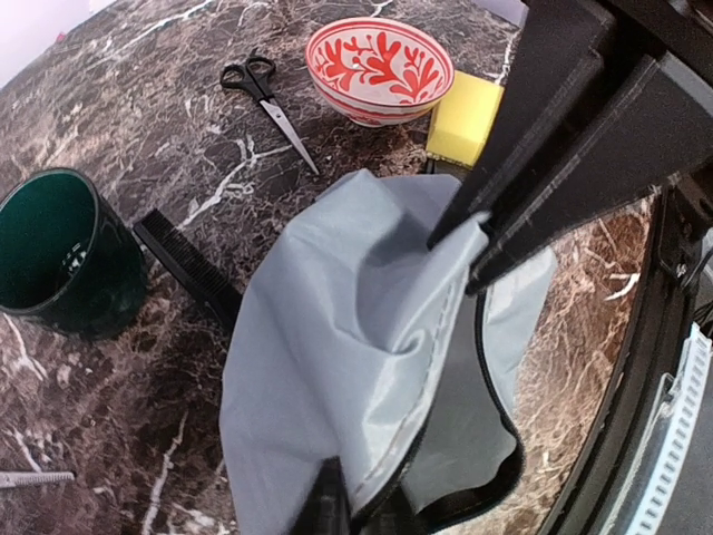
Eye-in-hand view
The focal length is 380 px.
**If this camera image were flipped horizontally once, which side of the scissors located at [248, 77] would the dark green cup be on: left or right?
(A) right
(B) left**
(A)

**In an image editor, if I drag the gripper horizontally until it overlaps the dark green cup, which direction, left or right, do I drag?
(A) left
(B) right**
(A)

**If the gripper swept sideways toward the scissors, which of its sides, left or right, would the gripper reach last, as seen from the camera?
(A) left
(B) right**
(A)

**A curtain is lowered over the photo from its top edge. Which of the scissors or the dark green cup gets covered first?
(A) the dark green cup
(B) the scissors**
(B)

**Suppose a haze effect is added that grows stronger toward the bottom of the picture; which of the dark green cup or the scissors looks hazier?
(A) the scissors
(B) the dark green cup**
(B)

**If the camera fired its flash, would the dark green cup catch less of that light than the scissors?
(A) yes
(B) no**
(B)

